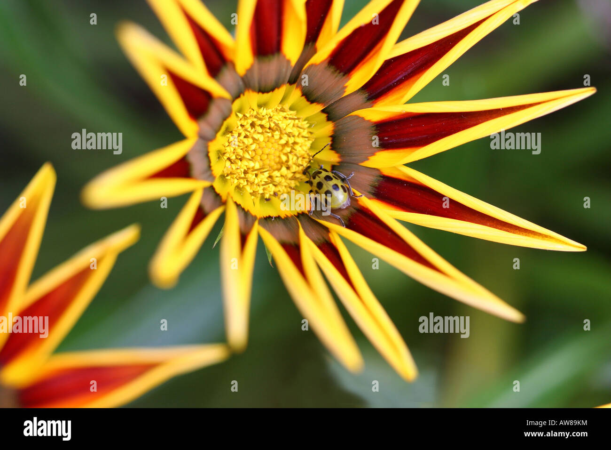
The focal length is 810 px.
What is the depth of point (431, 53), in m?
0.098
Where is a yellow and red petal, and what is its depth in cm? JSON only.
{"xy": [436, 126], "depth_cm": 10.1}
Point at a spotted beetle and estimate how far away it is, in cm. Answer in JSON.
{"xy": [329, 188], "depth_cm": 10.1}
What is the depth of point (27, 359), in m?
0.080
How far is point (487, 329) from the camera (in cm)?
12.4
